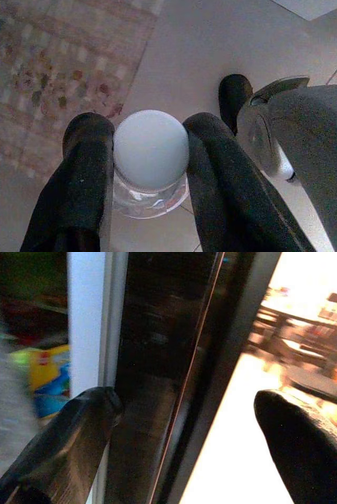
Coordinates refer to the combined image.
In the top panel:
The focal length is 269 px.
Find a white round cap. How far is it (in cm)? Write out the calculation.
Position in the image: (150, 151)
Endpoints: (151, 110), (151, 189)
Size in pixels = 189 − 110 = 79 px
Actual size ≈ 2.6 cm
Depth = focal length × actual size ÷ size in pixels = 269 × 2.6 ÷ 79 = 8.9 cm
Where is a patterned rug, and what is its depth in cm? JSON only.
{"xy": [55, 55], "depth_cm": 67.6}
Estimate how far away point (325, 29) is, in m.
0.558
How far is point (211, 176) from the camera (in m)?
0.068
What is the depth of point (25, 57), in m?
0.691
